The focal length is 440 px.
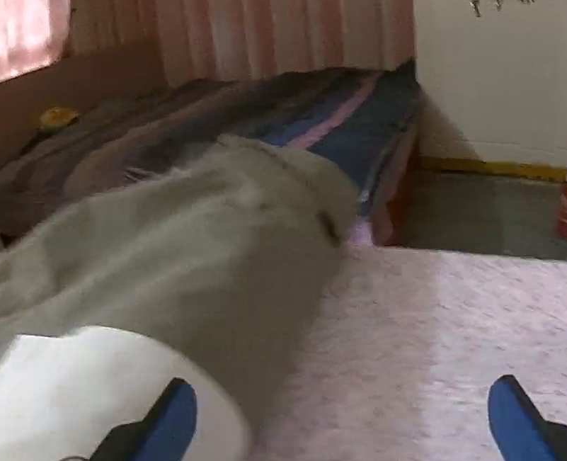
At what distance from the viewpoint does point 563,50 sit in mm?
1829

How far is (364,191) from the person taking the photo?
3.816 ft

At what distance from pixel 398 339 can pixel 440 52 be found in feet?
7.395

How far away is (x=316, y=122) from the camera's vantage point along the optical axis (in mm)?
1655

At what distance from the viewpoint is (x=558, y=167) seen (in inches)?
83.36

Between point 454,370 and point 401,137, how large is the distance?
1.435 meters

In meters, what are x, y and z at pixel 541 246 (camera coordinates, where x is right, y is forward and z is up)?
(1.088, 1.620, -0.056)

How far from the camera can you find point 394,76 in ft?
8.097

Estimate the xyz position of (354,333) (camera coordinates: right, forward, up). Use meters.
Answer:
(0.052, 0.311, -0.076)

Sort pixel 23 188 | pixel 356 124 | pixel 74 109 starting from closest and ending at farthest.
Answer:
1. pixel 356 124
2. pixel 23 188
3. pixel 74 109

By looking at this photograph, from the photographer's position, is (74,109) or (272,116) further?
(74,109)

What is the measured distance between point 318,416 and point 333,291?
0.425 feet

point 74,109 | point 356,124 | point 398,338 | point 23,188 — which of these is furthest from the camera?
point 74,109

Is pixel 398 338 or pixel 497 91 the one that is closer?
pixel 398 338

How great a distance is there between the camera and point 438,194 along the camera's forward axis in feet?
7.103

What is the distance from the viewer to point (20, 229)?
1.939m

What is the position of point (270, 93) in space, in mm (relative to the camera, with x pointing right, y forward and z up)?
(-87, 2332, 754)

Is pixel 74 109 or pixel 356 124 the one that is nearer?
pixel 356 124

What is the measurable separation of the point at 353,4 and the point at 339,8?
0.342 feet

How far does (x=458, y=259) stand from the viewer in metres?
0.373

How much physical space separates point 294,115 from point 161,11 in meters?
2.236

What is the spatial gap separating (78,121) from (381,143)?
202.5cm

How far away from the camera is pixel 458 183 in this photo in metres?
2.265
